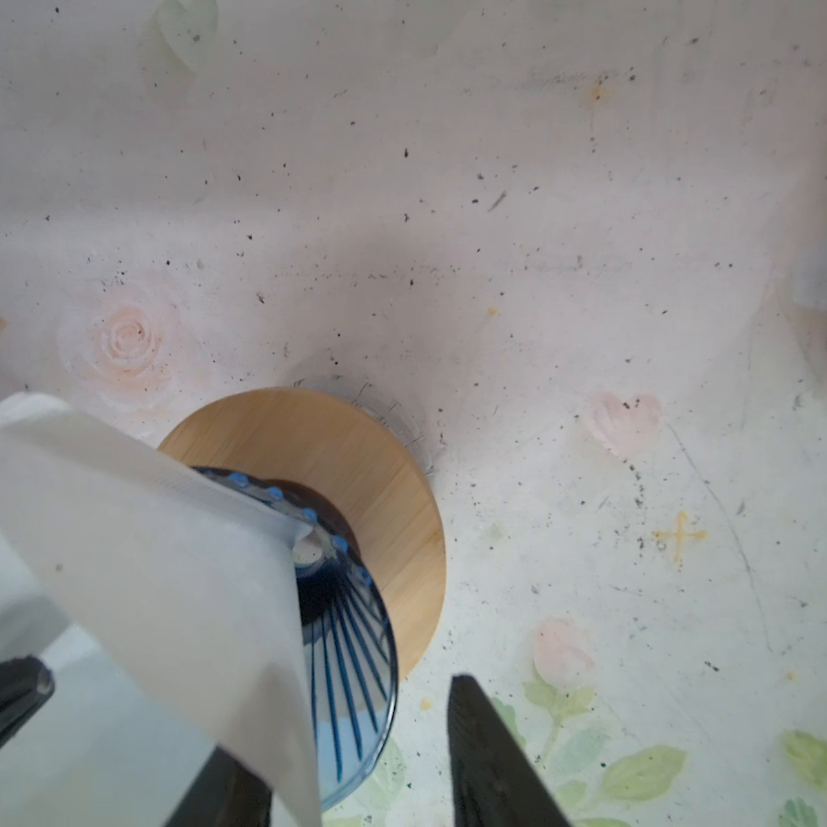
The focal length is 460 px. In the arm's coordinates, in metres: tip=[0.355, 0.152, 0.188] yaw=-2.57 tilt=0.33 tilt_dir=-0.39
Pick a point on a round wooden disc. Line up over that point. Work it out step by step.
Round wooden disc: at (292, 435)
Going straight down, the gripper lands at: (376, 637)
Offset right in the image ~ -0.038 m
Offset up in the image ~ 0.037 m
Image right, in the arm's axes = (cos(yaw), sin(yaw)) = (cos(-2.57), sin(-2.57)) = (-0.841, -0.541)
Image up, in the arm's axes = (-sin(yaw), cos(yaw)) = (0.541, -0.841)
Move = offset right * image right + offset up * image up = -0.038 * (-0.841, -0.541) + 0.037 * (0.541, -0.841) = (0.052, -0.011) m
Goal = tip + move = (0.355, 0.152) + (0.052, -0.011) = (0.407, 0.141) m
Distance to move = sqrt(0.052**2 + (-0.011)**2) = 0.053 m
Lined up already (within 0.02 m)? 0.053 >= 0.02, so no
